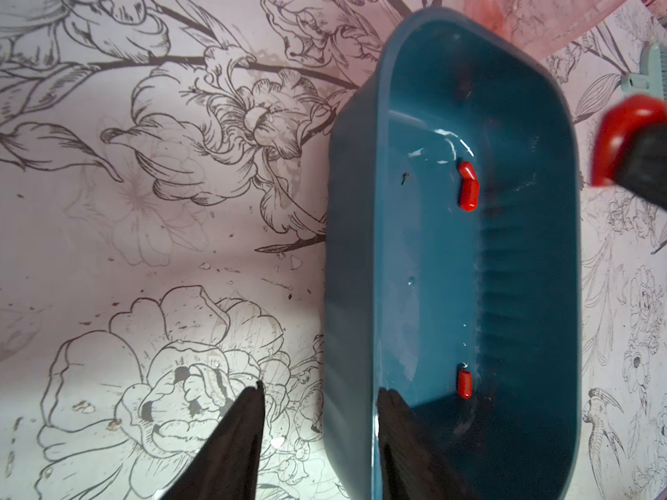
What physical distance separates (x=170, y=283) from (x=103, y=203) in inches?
1.64

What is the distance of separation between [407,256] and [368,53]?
0.415 ft

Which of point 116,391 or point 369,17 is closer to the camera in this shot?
point 116,391

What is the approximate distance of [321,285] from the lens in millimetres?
165

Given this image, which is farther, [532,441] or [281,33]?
[532,441]

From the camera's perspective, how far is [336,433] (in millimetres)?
139

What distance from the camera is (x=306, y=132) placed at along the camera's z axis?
0.160 meters

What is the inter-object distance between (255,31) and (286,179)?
7.4cm

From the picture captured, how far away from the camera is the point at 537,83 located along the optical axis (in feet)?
0.546

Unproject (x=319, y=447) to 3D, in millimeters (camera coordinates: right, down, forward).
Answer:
(-9, 107, 164)

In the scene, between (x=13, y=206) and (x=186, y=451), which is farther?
(x=186, y=451)

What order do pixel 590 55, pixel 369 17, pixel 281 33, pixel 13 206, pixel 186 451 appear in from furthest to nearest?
pixel 590 55, pixel 369 17, pixel 281 33, pixel 186 451, pixel 13 206

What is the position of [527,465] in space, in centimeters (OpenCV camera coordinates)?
(12.5, 13.1, 19.0)

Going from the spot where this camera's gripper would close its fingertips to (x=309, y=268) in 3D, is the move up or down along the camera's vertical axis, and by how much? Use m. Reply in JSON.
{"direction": "up", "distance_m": 0.039}

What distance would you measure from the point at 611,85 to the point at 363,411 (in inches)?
19.60

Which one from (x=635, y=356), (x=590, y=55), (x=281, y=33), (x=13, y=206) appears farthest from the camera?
(x=635, y=356)

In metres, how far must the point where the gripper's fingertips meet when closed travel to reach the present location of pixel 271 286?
0.069

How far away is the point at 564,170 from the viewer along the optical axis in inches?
7.32

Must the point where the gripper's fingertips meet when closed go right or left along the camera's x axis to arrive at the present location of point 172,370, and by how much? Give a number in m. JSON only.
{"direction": "left", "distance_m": 0.070}

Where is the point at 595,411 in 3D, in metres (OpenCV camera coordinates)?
(0.306, 0.176, 0.346)

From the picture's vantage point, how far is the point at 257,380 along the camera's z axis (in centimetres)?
14.6

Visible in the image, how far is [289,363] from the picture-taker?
15.5 centimetres

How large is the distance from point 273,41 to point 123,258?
0.128 meters

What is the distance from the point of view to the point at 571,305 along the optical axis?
7.21 inches

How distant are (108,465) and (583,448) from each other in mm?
448

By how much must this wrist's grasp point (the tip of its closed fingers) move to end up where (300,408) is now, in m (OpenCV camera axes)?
(-0.015, 0.034, 0.062)

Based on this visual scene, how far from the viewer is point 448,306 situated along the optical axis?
21.6 centimetres
